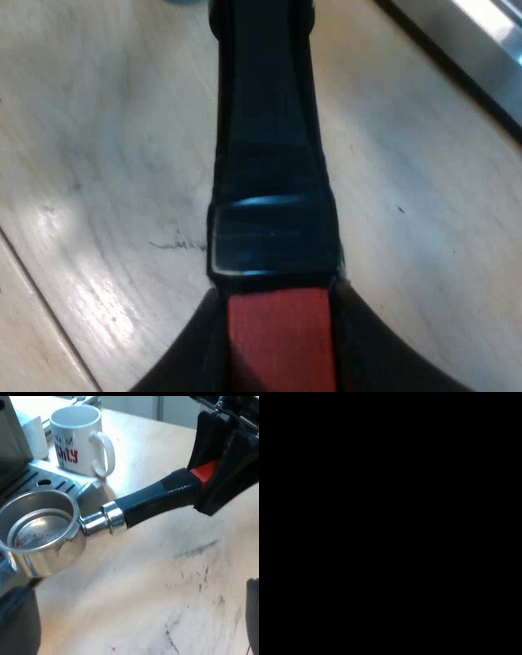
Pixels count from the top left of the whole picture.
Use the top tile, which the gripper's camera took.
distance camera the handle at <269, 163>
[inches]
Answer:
The handle at <269, 163> appears at a camera distance of 3.9 inches.
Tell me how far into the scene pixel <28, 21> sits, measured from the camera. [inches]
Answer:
Pixel <28, 21> is at a depth of 12.2 inches.
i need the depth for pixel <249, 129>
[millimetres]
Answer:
Relative to the camera, pixel <249, 129> sits at a depth of 102 millimetres.
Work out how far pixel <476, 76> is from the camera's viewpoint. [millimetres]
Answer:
The camera is separated from pixel <476, 76> by 254 millimetres.
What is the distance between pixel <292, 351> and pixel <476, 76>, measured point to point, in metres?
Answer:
The actual distance between pixel <292, 351> and pixel <476, 76> is close to 0.212 metres.
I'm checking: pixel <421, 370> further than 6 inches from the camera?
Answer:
no
